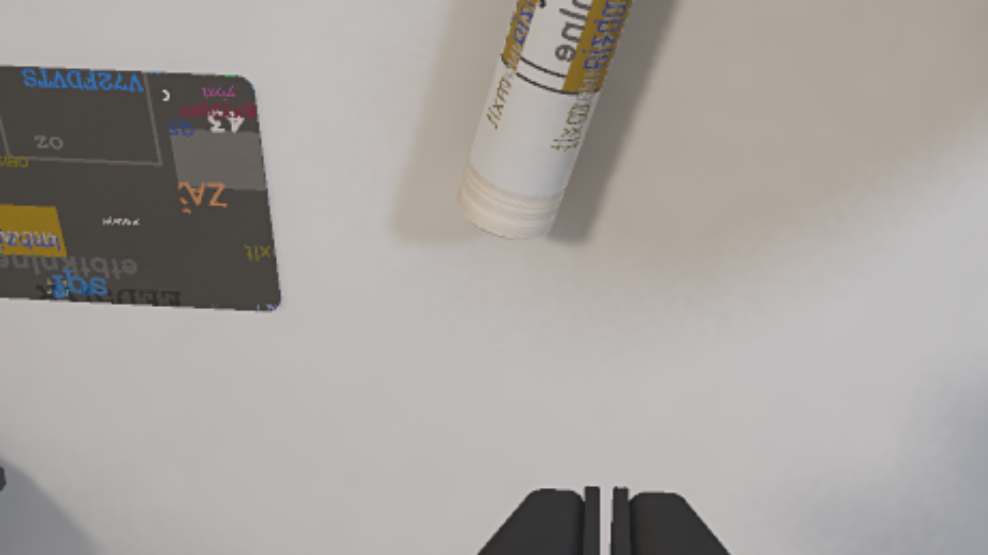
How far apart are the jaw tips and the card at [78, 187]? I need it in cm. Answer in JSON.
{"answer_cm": 17.1}
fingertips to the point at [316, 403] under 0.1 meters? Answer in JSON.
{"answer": false}
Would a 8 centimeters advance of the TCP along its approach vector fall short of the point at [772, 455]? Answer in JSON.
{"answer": true}
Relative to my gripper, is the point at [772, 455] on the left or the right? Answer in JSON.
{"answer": "right"}
